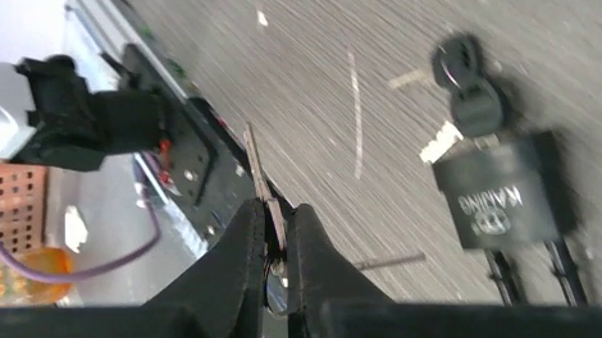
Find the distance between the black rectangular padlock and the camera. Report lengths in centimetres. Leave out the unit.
24.3
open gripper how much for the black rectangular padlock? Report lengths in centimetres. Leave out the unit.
5.1
